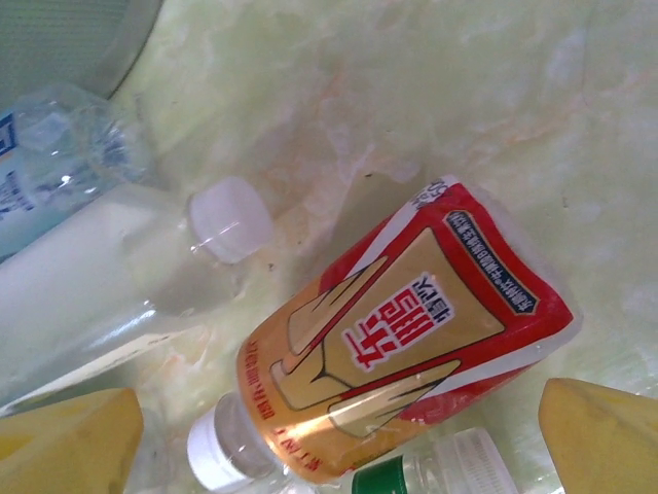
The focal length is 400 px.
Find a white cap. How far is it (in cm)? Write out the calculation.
Pixel: (231, 221)
Edge pixels: (212, 186), (248, 254)
Size in the image = √((248 − 212)² + (254 − 186)²) = 77 px
Real size ≈ 2.8 cm
Distance = focal length × real size ÷ size in the image = 400 × 2.8 ÷ 77 = 14.5 cm
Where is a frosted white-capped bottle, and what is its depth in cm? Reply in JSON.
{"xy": [110, 283], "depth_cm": 14.1}
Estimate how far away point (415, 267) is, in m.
0.107
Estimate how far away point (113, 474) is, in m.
0.084
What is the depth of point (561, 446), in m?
0.085
